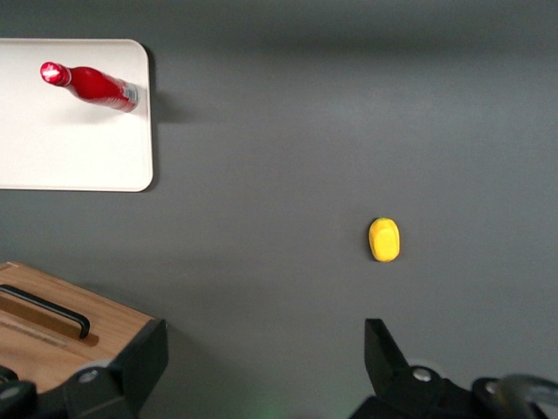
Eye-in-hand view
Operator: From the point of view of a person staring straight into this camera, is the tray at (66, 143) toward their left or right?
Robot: Right.
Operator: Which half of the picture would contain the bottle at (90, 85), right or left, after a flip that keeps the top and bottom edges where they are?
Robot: Right.
